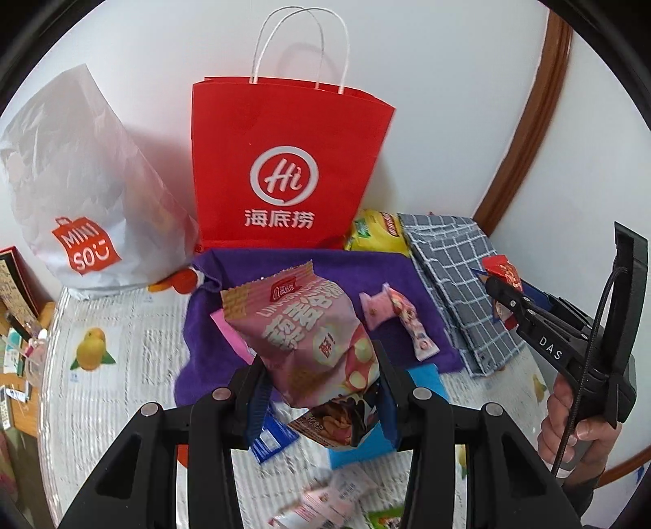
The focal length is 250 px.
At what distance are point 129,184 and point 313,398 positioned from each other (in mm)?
281

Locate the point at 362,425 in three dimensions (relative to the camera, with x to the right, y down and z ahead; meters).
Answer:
(0.017, 0.058, 0.090)

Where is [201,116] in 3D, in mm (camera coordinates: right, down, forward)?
(-124, -173, 196)

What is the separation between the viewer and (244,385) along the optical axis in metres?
0.08

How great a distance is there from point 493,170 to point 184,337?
757mm

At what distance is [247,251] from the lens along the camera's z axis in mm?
355

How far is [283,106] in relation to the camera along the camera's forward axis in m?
0.21

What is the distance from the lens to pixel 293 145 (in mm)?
255

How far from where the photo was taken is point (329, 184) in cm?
30.7

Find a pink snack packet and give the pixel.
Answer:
[305, 338]

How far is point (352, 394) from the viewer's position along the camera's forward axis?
8.5cm

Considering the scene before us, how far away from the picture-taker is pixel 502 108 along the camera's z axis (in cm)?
35.3

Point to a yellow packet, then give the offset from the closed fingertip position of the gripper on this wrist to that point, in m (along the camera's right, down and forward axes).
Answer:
[376, 236], offset (0.101, -0.118, 0.306)

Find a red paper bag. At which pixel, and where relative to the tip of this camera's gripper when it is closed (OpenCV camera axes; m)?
(285, 163), offset (-0.042, -0.177, 0.141)

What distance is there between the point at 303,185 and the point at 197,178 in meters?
0.13

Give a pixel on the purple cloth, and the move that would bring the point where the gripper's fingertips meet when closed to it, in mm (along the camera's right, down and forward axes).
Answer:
(354,269), offset (56, -57, 278)

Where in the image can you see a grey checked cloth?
(460, 285)

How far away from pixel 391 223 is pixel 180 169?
1.305 feet

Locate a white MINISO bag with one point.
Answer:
[81,195]

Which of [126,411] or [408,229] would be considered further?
[408,229]

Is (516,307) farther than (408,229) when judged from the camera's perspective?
No

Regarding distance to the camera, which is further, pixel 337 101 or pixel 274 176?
pixel 274 176

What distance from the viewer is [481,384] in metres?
0.32
